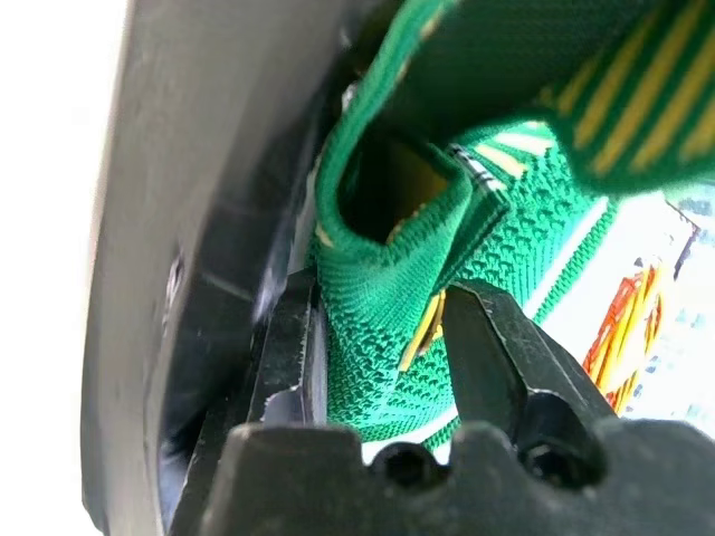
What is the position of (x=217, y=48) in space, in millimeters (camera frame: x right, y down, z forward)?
(-24, -38, 77)

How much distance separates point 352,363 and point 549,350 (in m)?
0.04

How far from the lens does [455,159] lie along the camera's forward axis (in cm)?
7.4

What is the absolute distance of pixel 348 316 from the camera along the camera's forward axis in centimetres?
8.2

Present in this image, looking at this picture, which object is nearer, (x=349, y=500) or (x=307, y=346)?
(x=349, y=500)

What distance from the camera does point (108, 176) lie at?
0.08 m

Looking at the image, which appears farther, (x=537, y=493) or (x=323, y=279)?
(x=323, y=279)

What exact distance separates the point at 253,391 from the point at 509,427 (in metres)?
0.04

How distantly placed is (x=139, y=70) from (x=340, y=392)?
78 mm

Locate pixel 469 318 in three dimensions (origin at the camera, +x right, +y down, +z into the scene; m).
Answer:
(0.021, 0.009, 0.080)

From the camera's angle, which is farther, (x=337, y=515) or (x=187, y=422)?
(x=187, y=422)

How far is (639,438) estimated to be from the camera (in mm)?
52

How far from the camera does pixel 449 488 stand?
46 mm

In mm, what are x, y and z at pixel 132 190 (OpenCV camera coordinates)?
(-41, -14, 81)

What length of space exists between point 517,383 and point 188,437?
5.1cm

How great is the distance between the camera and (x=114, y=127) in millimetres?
81

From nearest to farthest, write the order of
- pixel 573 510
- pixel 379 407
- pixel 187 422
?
pixel 573 510, pixel 187 422, pixel 379 407

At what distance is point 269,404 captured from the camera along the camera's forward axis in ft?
0.20

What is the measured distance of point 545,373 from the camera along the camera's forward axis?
0.07 metres

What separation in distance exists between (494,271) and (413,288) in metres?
0.04

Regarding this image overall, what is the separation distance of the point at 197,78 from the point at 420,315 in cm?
6.1

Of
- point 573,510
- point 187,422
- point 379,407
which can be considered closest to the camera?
point 573,510

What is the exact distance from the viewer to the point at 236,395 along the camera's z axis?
0.215 ft
